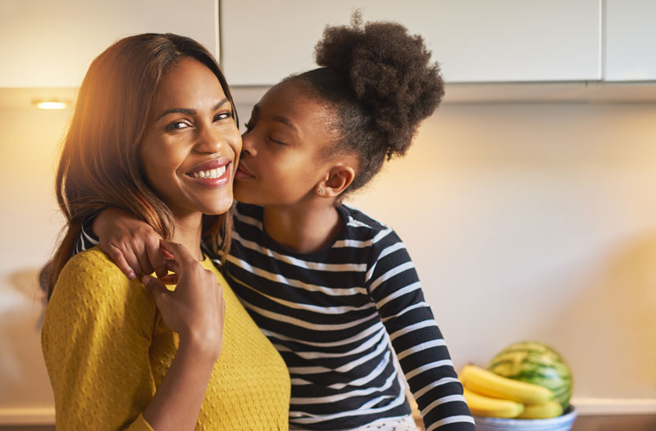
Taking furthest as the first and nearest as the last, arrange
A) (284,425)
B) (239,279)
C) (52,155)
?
(52,155) > (239,279) > (284,425)

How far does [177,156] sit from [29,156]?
0.89 metres

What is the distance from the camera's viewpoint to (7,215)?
157 centimetres

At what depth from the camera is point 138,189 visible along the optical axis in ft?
2.85

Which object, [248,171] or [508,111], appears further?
[508,111]

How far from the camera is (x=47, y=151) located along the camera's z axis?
156cm

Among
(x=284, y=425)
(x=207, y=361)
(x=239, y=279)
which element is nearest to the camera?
(x=207, y=361)

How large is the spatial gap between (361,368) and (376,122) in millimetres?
420

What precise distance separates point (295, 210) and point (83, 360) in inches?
18.6

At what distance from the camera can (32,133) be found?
156 cm

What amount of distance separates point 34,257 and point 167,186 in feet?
2.86

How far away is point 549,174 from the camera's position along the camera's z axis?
5.20 ft

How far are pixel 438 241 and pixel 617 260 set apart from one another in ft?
1.45

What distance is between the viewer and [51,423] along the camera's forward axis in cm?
155

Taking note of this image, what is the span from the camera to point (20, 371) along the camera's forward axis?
1568 millimetres

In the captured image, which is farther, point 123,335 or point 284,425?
point 284,425

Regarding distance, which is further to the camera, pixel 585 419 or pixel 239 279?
pixel 585 419

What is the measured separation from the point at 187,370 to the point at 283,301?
36 cm

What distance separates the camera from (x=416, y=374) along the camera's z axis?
3.14 feet

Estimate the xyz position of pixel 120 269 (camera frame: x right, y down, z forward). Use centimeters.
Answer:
(-25, 7, 79)

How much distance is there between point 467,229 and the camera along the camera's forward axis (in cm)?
160

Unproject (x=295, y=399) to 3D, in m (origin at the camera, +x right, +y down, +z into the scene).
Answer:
(-0.06, 0.32, 1.11)

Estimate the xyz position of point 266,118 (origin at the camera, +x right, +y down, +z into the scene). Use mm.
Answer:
(-100, -157, 1046)
